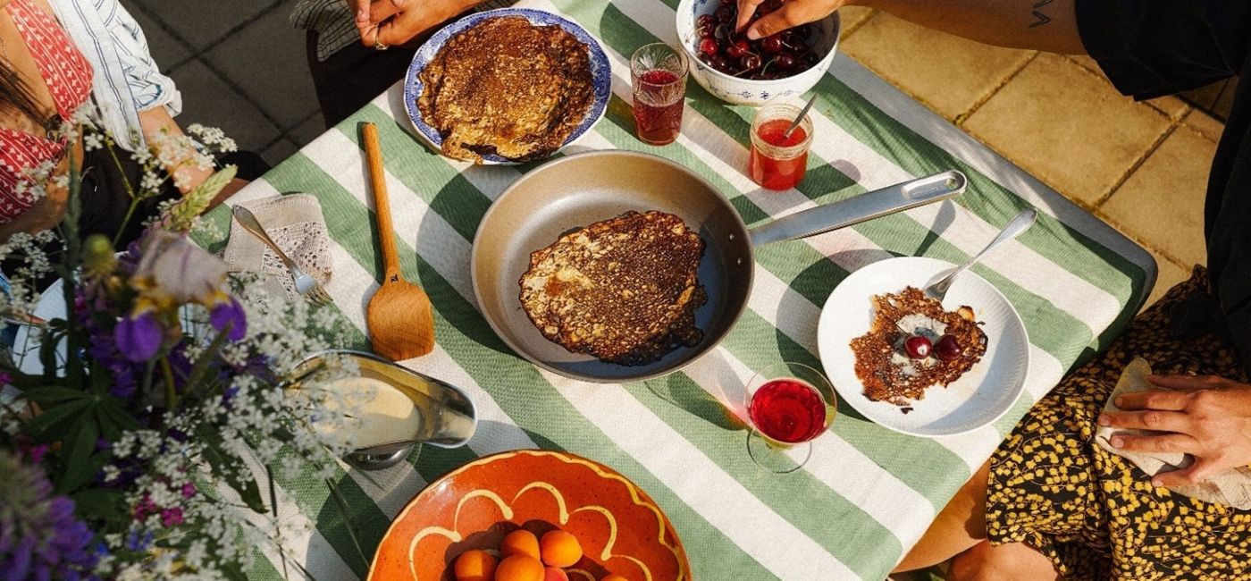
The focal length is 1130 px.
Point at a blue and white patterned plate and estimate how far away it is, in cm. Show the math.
Pixel: (537, 21)
Opposite edges: (404, 80), (609, 65)
Span in pixels = √((609 − 404)² + (80 − 65)²) = 206 px
Physical span ≈ 22.4 cm
Distance from the camera = focal length × physical span ÷ span in pixels = 1130 × 22.4 ÷ 206 = 122.9 cm
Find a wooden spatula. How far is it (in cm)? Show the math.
Pixel: (396, 293)
Opposite edges: (368, 122), (408, 358)
Span in pixels = √((408 − 368)² + (358 − 122)²) = 239 px
Physical span ≈ 23.1 cm
Distance from the camera = focal length × physical span ÷ span in pixels = 1130 × 23.1 ÷ 239 = 109.2 cm
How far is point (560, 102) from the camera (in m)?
1.23
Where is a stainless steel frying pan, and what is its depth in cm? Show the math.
Pixel: (643, 192)
Opposite edges: (471, 267), (966, 184)
Span in pixels = √((966 − 471)² + (267 − 184)²) = 502 px
Physical span ≈ 51.1 cm
Distance from the camera = focal length × physical span ÷ span in pixels = 1130 × 51.1 ÷ 502 = 115.0 cm
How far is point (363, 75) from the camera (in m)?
1.53
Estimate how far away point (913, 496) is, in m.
1.04
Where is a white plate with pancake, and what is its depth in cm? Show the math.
Pixel: (937, 399)
Opposite edges: (822, 309), (1022, 387)
Span in pixels = √((1022 − 822)² + (387 − 309)²) = 215 px
Physical span ≈ 20.8 cm
Distance from the camera = focal length × physical span ÷ span in pixels = 1130 × 20.8 ÷ 215 = 109.3 cm
